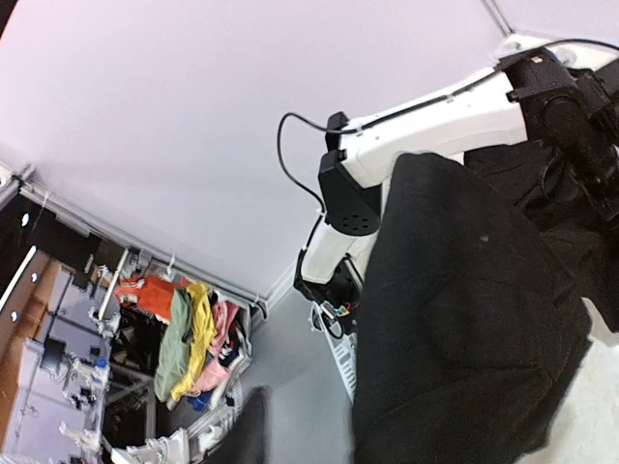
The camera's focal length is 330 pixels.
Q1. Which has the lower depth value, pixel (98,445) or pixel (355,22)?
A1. pixel (355,22)

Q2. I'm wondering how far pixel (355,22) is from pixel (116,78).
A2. 0.499 m

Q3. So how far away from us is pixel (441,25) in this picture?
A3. 0.630 m

